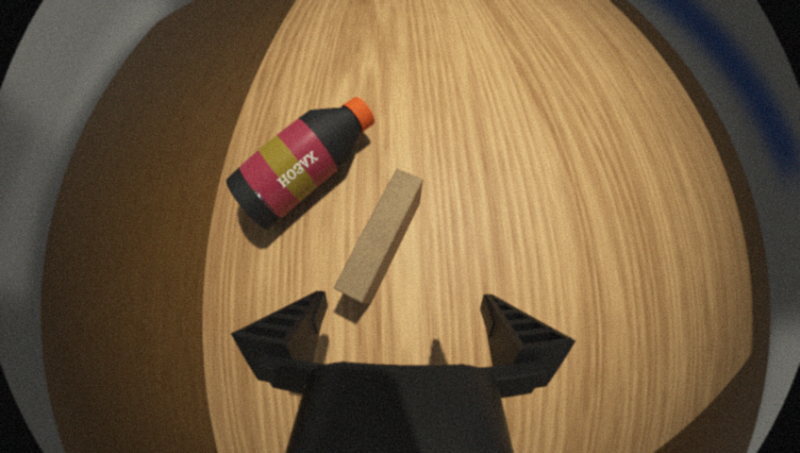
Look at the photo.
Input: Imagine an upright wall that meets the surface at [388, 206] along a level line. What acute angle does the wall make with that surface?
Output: 90°
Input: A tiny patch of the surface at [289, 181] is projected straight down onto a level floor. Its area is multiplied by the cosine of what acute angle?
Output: 56°
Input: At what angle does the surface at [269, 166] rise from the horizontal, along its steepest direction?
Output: 18°
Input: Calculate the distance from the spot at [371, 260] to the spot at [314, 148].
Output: 9cm
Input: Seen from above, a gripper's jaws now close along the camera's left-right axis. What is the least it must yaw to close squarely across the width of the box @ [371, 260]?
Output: 29°
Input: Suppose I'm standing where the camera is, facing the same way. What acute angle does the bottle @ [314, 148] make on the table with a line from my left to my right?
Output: 43°
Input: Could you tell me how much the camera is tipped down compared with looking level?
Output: 73°
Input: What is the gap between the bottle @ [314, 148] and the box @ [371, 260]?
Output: 4cm
